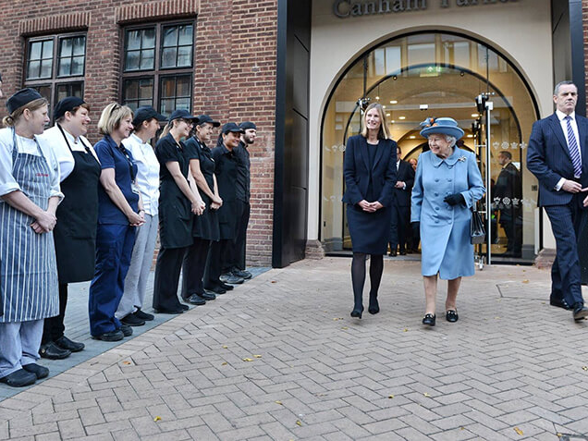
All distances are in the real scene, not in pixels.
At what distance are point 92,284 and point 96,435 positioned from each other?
1.87 m

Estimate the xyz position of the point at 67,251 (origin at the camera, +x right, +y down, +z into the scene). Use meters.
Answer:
(-1.69, 0.23, 3.47)

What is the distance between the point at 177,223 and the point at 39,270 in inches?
72.1

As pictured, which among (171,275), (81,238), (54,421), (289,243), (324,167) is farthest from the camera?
(324,167)

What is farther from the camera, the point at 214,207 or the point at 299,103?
the point at 299,103

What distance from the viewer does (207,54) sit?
9.00 meters

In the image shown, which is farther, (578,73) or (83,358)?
(578,73)

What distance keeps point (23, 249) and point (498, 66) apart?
914cm

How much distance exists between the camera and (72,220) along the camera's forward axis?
3.49m

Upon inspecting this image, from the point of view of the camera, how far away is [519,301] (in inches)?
226

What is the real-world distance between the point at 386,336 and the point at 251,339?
120 cm

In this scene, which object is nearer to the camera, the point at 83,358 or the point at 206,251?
the point at 83,358

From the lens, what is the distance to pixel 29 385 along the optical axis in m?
3.01

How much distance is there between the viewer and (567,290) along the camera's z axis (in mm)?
4835

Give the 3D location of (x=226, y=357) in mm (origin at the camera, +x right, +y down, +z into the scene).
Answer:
(-521, 1057, 3684)

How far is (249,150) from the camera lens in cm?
835

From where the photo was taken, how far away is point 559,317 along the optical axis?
4989 millimetres

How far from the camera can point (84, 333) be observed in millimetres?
4321

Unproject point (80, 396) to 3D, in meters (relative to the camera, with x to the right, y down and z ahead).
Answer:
(-1.31, 1.08, 2.88)

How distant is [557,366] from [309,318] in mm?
2186

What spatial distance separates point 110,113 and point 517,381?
12.6ft

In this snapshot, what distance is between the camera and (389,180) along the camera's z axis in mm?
4854

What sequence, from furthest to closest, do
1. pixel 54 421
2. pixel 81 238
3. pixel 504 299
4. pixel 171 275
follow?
1. pixel 504 299
2. pixel 171 275
3. pixel 81 238
4. pixel 54 421
